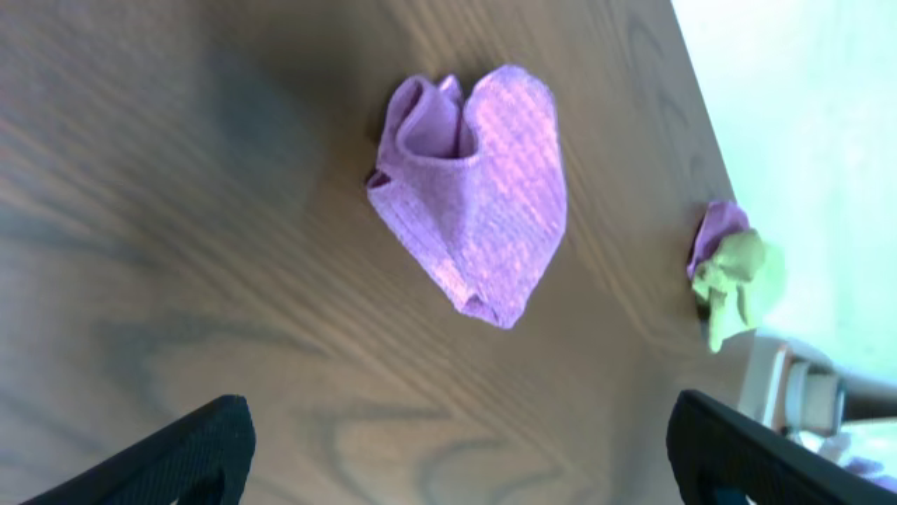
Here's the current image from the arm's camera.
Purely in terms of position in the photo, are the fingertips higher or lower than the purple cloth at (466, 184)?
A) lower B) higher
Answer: A) lower
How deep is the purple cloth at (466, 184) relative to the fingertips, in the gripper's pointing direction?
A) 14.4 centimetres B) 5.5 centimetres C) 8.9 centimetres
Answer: A) 14.4 centimetres
